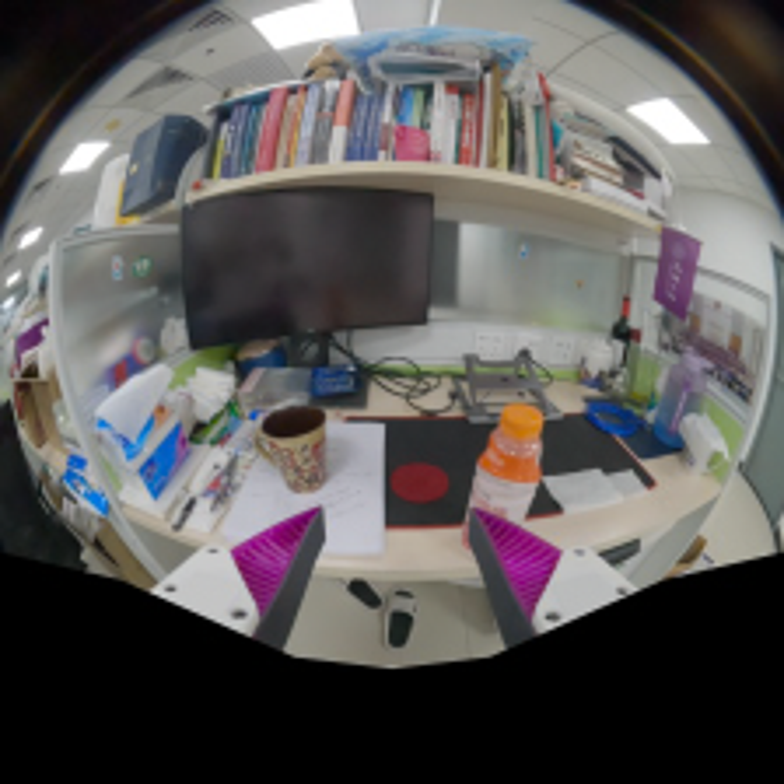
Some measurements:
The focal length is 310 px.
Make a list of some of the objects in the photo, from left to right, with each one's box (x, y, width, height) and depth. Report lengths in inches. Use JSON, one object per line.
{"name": "black computer monitor", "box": [182, 189, 252, 161], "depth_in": 22.0}
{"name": "white paper sheet", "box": [220, 420, 165, 136], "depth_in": 16.0}
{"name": "brown patterned mug", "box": [256, 406, 70, 88], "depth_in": 14.0}
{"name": "black desk mat", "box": [354, 416, 300, 112], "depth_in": 21.9}
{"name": "metal laptop stand", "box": [452, 350, 112, 74], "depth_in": 29.2}
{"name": "orange plastic bottle", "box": [469, 402, 73, 120], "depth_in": 10.0}
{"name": "blue cable coil", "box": [584, 402, 60, 36], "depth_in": 23.6}

